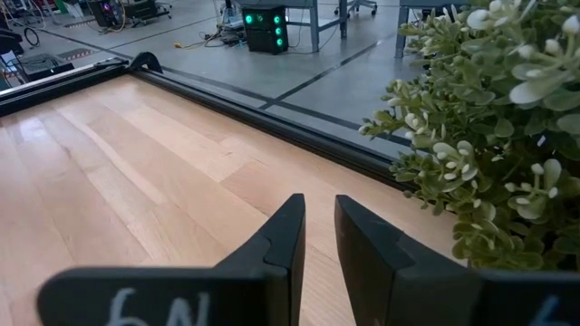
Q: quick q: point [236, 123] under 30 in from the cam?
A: Yep
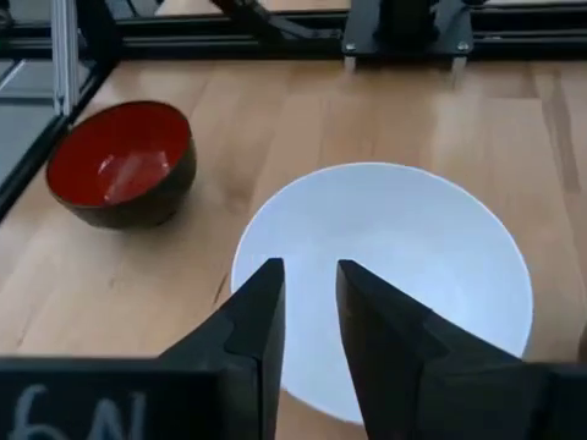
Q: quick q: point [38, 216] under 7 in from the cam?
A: Nope
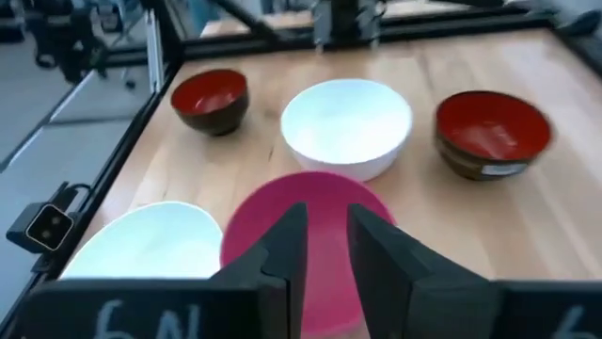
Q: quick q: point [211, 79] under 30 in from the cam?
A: Yep
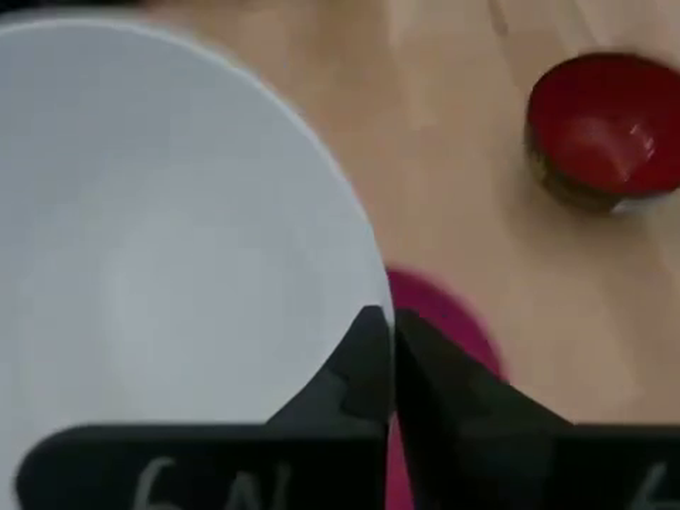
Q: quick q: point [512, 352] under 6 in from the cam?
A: Nope
